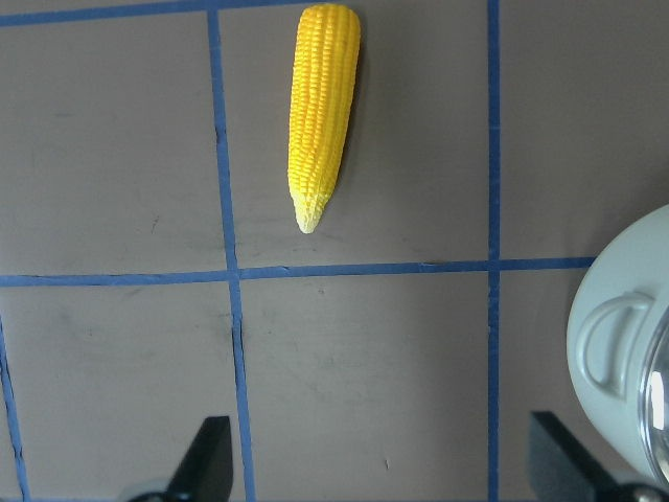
- is pixel (507,190) closer than 60 cm to the camera
- Yes
- Tell me if pixel (548,75) is nearer to the camera than 52 cm.
- Yes
- How far is pixel (620,415) from pixel (548,75), in cm? No need to be exact. Tell me briefly.
- Roughly 27 cm in a straight line.
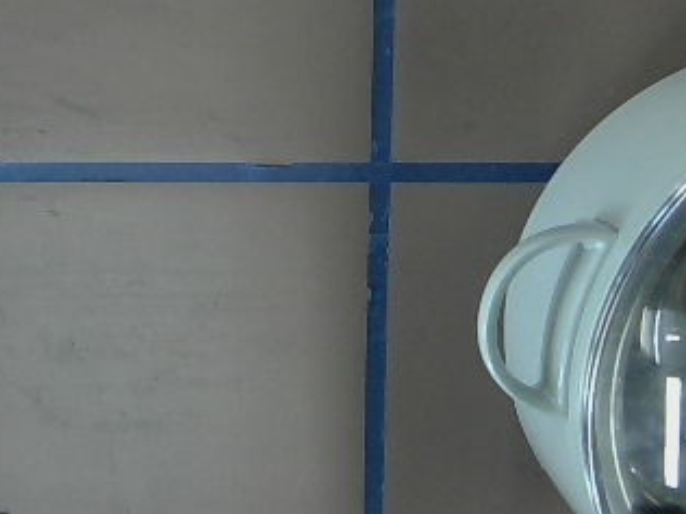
- is pixel (400,22) closer than 90 cm to the camera
- Yes
- Tell me if pixel (394,365) is nearer to the camera than 21 cm.
- No
- How far is pixel (66,445) from pixel (645,235), in cm? No need to be exact. Tell me briefly.
- Roughly 30 cm in a straight line.
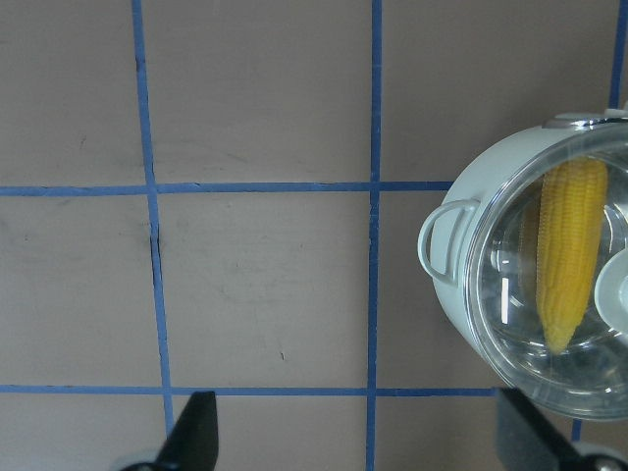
- is pixel (424,279) closer than 30 cm to the camera
- No
- Tell me if pixel (591,345) is nearer to the camera than 27 cm.
- No
- How far is pixel (252,408) from pixel (424,279), in cm? No need to be exact. Tell me briefly.
- Roughly 25 cm in a straight line.
